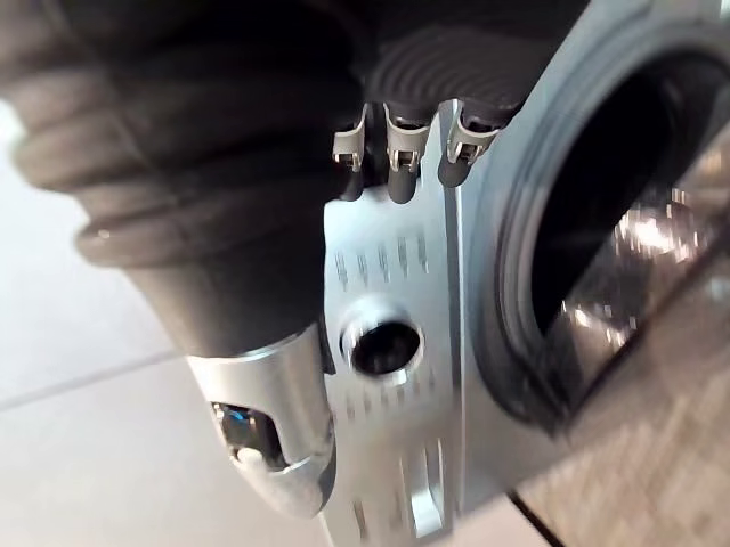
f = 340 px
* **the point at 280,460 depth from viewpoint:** 0.085 meters
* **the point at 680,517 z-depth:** 0.832 meters
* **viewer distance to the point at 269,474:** 0.090 meters
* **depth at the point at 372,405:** 0.257 meters
